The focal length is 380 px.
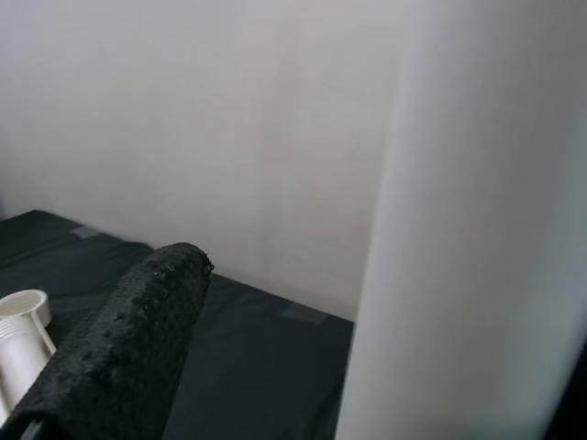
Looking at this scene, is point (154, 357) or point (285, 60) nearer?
point (154, 357)

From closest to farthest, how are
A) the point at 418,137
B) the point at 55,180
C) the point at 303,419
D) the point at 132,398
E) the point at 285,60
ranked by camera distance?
1. the point at 132,398
2. the point at 418,137
3. the point at 303,419
4. the point at 285,60
5. the point at 55,180

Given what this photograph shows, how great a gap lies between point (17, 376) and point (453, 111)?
1.442ft

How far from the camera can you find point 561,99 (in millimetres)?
74

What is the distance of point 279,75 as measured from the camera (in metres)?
0.503

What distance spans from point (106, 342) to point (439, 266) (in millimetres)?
58

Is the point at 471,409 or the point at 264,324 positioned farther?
the point at 264,324

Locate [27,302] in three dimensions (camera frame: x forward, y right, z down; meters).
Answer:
(0.423, -0.307, 0.093)

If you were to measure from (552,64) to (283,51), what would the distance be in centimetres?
46.3

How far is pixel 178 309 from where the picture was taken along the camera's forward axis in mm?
76

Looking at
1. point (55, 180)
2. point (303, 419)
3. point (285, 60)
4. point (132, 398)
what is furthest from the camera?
point (55, 180)

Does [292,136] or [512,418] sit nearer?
[512,418]

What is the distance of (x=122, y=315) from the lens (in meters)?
0.064

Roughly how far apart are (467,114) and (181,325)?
0.251 feet

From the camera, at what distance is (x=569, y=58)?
7.2cm

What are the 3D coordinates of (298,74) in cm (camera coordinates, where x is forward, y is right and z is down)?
(49.1, 0.4, -19.4)

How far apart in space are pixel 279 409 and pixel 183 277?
1.024 ft

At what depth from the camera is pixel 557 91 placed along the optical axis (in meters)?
0.074

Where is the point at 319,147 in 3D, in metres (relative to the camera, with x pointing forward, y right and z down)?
(0.514, 0.034, -0.102)

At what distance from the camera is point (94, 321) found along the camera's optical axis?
0.065 m

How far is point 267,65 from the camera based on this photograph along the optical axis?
50.5 cm

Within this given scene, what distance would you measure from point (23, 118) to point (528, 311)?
38.90 inches

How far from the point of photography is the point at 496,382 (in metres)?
0.062
